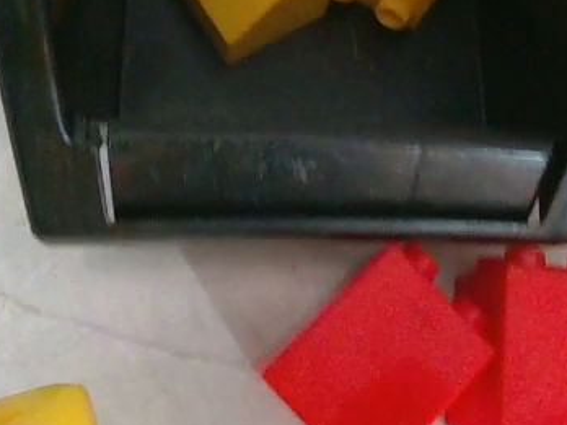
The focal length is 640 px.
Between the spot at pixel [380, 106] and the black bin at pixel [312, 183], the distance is 2 in.
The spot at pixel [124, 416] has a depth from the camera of 6 in.
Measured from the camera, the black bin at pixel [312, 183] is 5 in away.
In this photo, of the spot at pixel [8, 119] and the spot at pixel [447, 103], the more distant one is the spot at pixel [447, 103].
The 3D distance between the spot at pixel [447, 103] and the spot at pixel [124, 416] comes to 4 in.
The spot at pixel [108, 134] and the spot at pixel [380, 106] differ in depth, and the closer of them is the spot at pixel [108, 134].
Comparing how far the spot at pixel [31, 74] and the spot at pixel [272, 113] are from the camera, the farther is the spot at pixel [272, 113].
